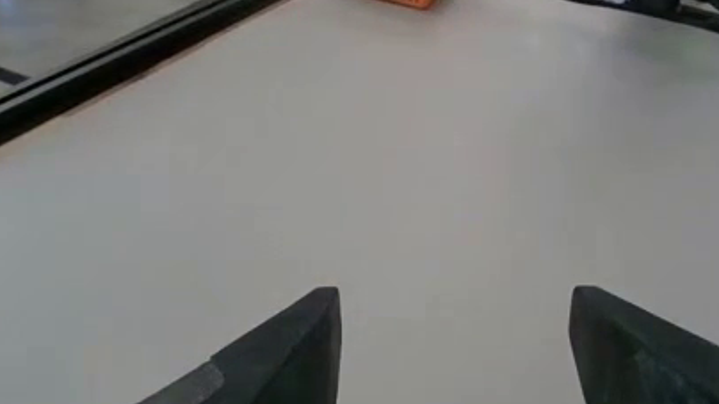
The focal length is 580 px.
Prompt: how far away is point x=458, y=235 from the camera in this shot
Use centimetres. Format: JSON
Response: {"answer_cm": 34.0}

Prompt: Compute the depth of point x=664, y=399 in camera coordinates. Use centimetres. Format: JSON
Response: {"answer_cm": 7.1}

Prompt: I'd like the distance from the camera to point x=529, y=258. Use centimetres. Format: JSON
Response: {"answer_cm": 33.0}

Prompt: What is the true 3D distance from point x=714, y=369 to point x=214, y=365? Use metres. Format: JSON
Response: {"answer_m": 0.063}

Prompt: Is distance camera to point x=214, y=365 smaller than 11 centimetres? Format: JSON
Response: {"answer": true}

